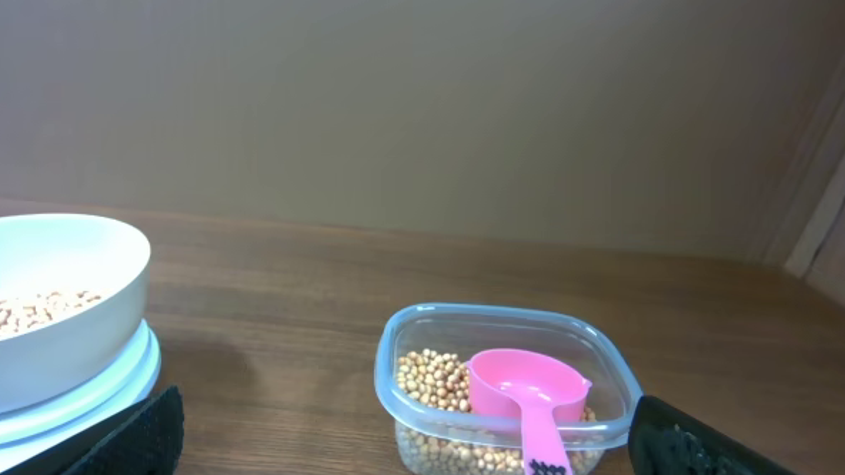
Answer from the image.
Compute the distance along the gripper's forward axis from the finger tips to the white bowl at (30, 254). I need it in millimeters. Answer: Roughly 238 millimeters
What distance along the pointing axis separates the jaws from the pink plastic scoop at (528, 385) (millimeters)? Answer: Roughly 176 millimeters
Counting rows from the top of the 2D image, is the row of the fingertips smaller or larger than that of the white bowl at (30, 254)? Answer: Larger
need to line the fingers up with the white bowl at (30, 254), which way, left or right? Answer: Left
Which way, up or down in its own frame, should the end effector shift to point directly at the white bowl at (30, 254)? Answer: Down
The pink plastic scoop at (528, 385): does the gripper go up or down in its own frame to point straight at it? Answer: Down
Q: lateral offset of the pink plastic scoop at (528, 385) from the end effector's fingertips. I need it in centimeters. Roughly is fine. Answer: Right by 8 centimeters
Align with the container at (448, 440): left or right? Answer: Right
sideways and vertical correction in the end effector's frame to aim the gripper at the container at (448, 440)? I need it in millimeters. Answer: Right by 22 millimeters and down by 134 millimeters
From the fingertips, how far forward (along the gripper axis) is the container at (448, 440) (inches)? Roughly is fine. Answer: Roughly 5 inches
